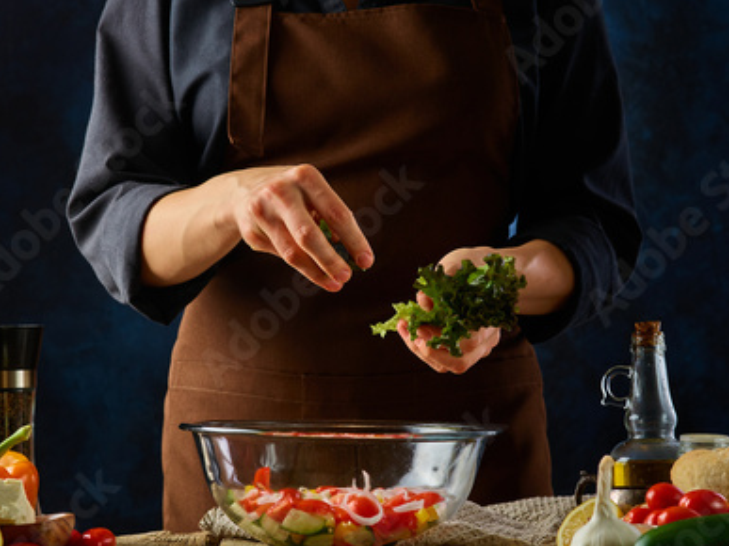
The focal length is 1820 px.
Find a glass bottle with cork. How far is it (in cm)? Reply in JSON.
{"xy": [643, 418], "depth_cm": 158.8}
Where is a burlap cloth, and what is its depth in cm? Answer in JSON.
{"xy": [464, 533], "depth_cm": 137.4}
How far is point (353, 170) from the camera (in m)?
1.727
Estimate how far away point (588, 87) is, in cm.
178.3
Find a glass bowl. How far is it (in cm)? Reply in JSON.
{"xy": [340, 479], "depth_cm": 138.2}
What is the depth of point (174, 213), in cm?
159.2
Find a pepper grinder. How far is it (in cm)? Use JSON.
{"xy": [6, 381], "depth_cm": 166.8}
